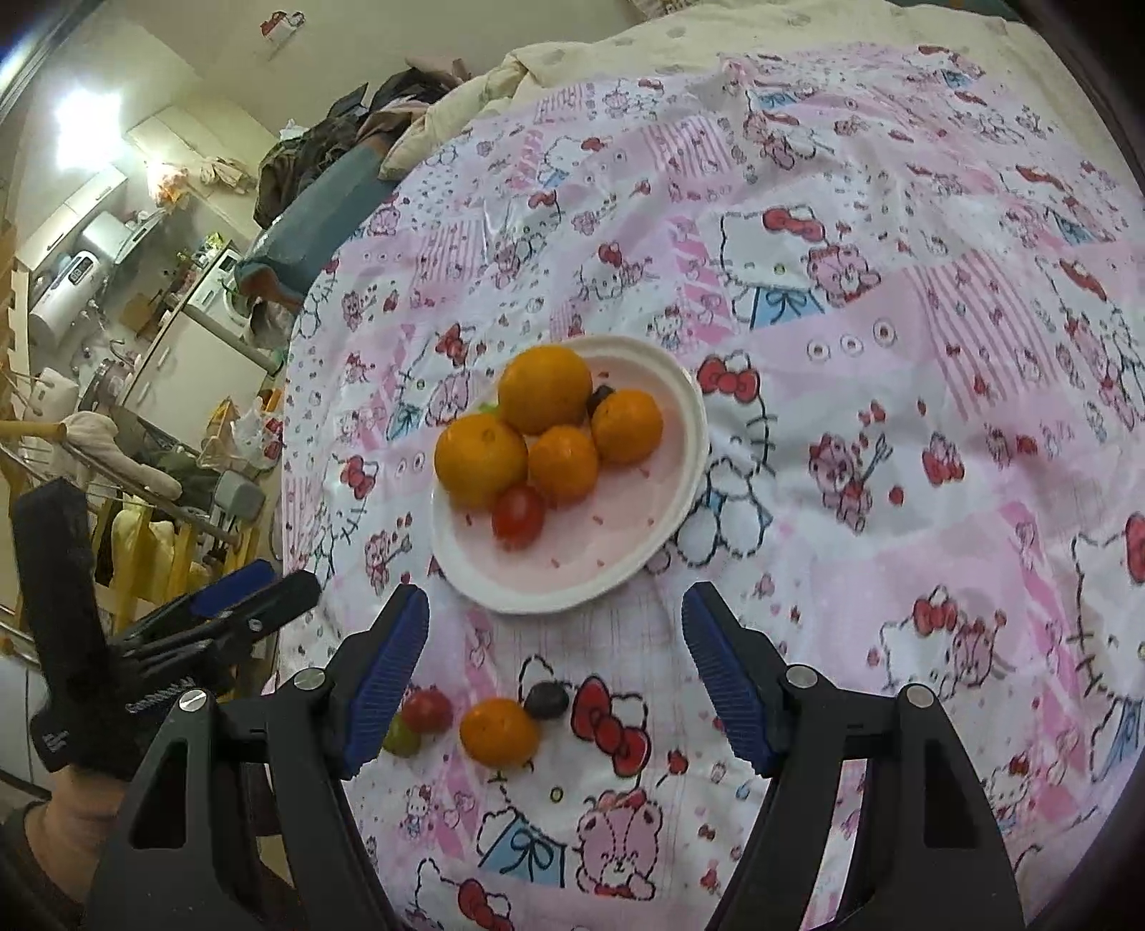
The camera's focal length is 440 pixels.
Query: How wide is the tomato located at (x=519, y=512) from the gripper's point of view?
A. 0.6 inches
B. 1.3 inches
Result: B. 1.3 inches
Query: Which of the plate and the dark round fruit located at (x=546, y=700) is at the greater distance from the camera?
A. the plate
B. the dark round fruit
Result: A. the plate
